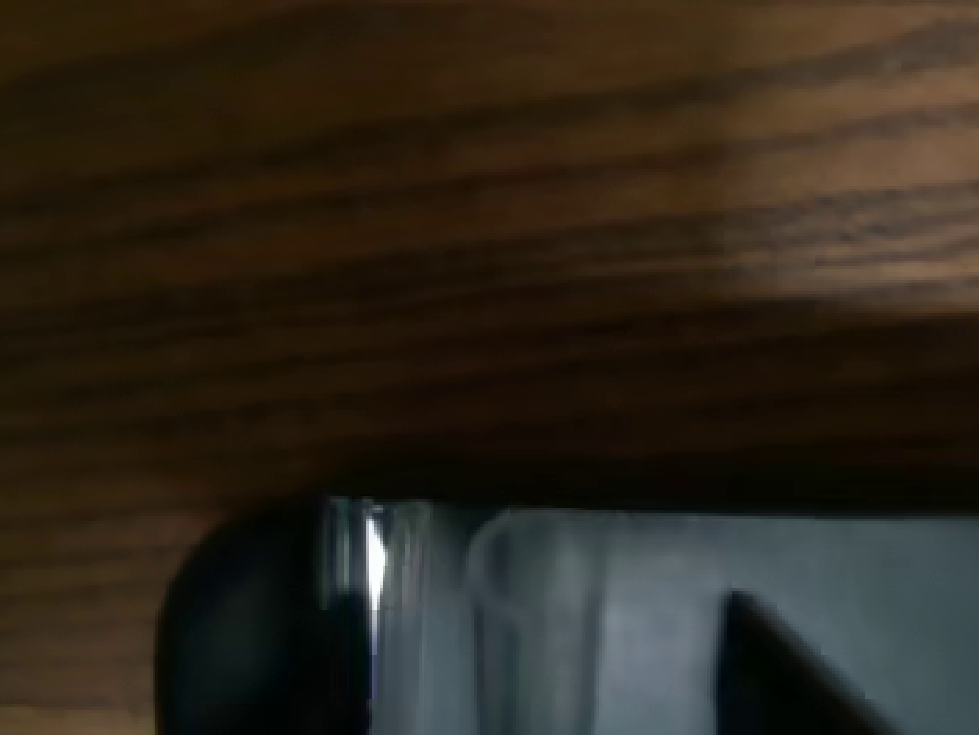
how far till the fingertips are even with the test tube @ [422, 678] 3.7cm more.
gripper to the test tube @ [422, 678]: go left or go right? Easy: left.
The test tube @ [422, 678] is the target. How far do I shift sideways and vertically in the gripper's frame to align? It's 2.1cm to the left and 4.7cm down in the gripper's frame.
